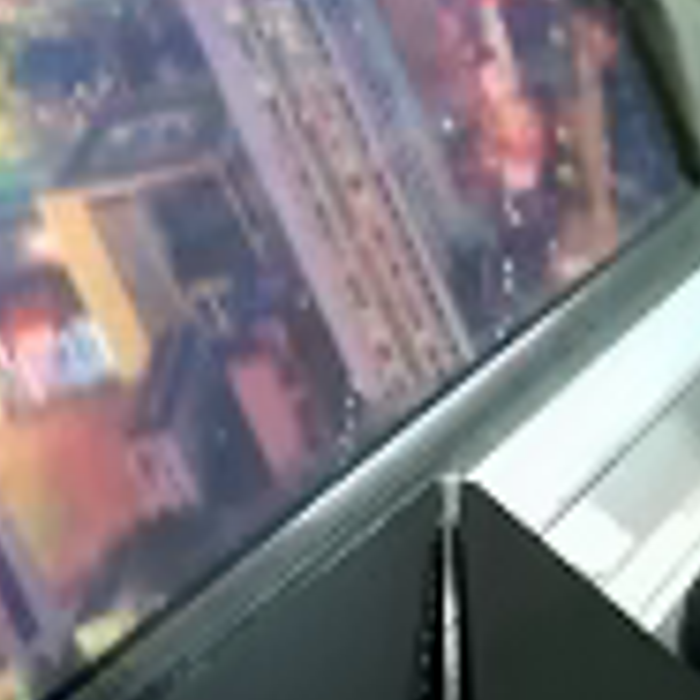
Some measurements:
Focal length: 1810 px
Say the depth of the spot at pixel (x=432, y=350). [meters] Roughly 0.69 meters from the viewpoint.
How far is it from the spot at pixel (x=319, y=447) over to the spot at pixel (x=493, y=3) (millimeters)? About 240 millimeters.
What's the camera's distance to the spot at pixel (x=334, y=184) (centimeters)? 67 centimeters from the camera.
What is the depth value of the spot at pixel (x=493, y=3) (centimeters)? About 77 centimeters.
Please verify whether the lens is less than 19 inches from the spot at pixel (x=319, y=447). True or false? False.
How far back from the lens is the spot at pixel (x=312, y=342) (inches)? Maybe 25 inches.
